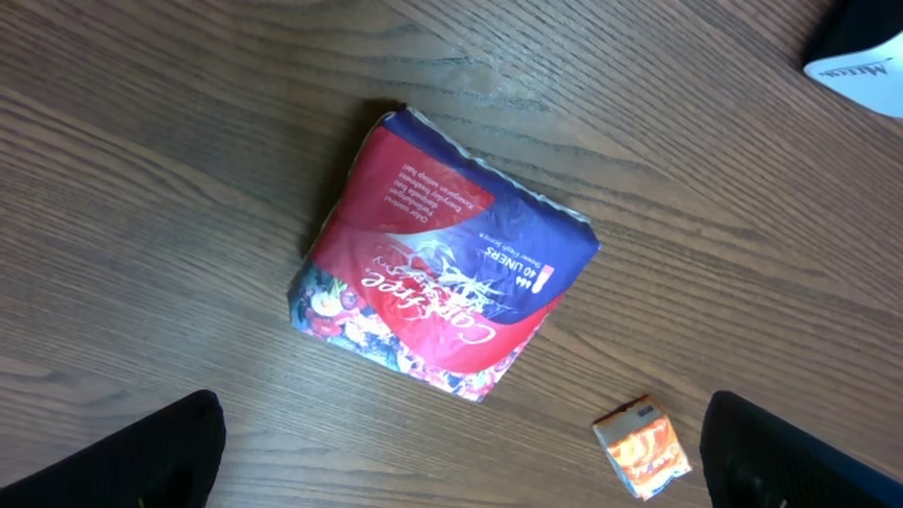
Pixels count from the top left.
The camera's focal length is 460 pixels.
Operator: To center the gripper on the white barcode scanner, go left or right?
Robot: Right!
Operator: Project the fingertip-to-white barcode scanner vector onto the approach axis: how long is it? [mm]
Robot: Roughly 190 mm.
